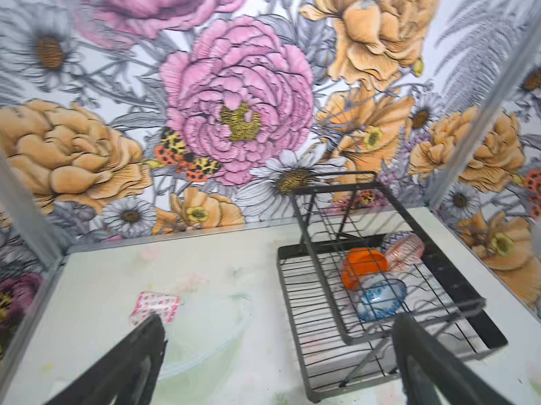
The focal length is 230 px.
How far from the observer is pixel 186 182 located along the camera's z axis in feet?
2.00

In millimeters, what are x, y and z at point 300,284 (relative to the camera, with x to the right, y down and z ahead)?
(75, 189, 581)

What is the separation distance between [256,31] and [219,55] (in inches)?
3.29

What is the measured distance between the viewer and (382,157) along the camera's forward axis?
70.2 cm

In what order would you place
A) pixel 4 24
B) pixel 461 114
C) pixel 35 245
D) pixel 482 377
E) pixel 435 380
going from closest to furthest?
1. pixel 435 380
2. pixel 4 24
3. pixel 482 377
4. pixel 35 245
5. pixel 461 114

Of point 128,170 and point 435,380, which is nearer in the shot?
point 435,380

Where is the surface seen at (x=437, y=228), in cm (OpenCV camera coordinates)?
(55.5, 8.1, 75.7)

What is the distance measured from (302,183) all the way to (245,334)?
0.40 metres

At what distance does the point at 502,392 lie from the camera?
44.8 cm

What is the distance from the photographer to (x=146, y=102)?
477mm

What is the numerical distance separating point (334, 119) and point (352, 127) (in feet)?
0.20

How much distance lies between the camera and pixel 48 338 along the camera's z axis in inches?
18.77

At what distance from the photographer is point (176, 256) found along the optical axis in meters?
0.62

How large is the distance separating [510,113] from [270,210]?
72.3 cm

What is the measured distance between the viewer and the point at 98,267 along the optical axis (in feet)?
1.94

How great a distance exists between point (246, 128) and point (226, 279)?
34.7 cm

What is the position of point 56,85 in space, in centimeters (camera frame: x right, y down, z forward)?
(-38.6, -19.8, 43.0)

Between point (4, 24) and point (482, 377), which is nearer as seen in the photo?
point (4, 24)

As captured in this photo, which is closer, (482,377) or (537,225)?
(482,377)

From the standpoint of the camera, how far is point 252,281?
1.924 ft

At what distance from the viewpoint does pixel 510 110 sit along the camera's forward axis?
61.7 cm

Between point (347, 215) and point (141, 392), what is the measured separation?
1.664 ft

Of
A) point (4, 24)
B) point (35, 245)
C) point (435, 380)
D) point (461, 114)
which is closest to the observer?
point (435, 380)
